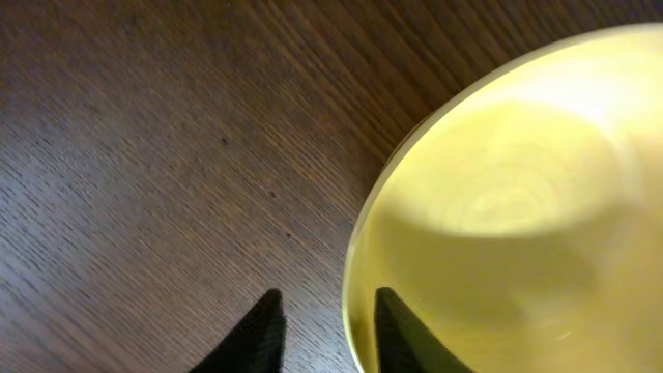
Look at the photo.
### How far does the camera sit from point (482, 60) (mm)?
Looks like 111 mm.

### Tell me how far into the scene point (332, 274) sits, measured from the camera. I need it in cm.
It's roughly 14 cm from the lens.

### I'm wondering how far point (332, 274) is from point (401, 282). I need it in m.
About 0.03 m apart.

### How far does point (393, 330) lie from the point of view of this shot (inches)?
3 in.

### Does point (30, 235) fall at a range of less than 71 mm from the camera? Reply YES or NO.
NO.

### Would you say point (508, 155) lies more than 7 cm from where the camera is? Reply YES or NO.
YES.

